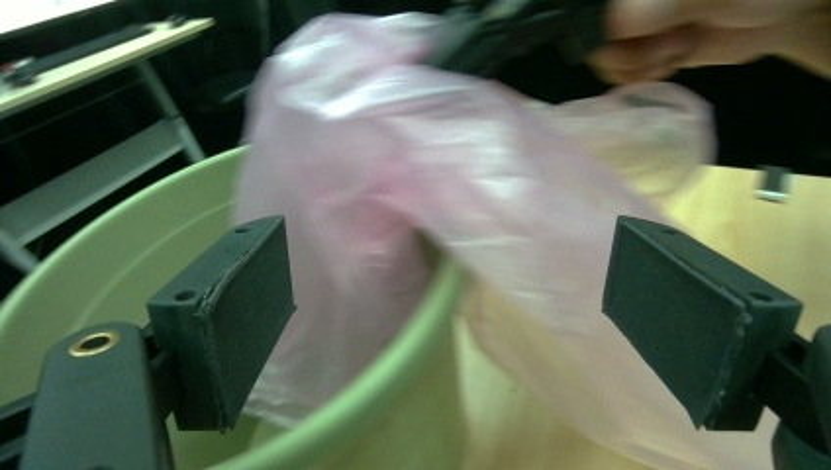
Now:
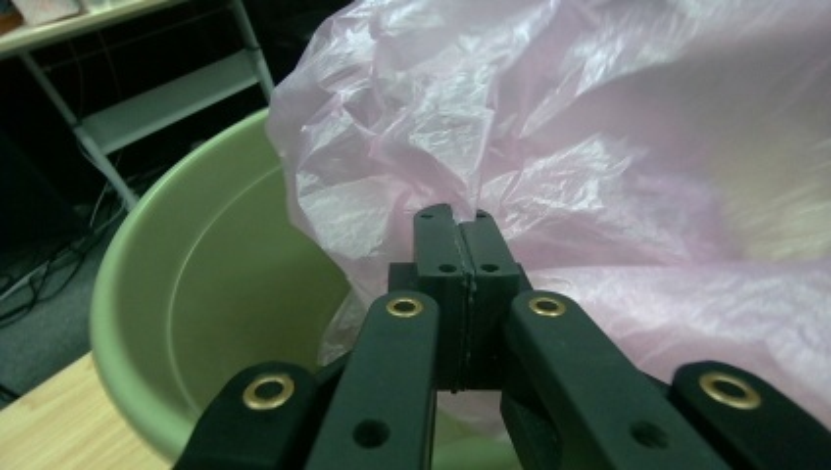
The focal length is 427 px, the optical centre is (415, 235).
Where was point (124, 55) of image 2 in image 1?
[33, 141]
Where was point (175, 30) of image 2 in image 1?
[87, 109]
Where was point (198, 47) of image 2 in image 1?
[115, 123]
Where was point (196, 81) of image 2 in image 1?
[117, 156]
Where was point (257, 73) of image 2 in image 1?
[180, 140]
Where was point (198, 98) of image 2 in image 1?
[121, 173]
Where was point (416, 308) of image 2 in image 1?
on the gripper
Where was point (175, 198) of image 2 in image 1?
[51, 288]
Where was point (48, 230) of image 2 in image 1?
out of view
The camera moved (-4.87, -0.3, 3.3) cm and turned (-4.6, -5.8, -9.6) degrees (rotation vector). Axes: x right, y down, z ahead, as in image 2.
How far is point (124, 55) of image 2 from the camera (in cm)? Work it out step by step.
Match in image 1: (33, 141)
Lens distortion: small
Corrected for the turn = (33, 141) rotated by (4.6, 5.8, 9.6) degrees = (118, 57)
Parallax in x = 118 - 124 = -6 px, too small to triangulate
Depth ≈ 164.3 cm
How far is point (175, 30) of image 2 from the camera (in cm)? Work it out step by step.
Match in image 1: (87, 109)
Lens distortion: small
Corrected for the turn = (87, 109) rotated by (4.6, 5.8, 9.6) degrees = (169, 33)
Parallax in x = 169 - 175 = -6 px, too small to triangulate
Depth ≈ 172.8 cm
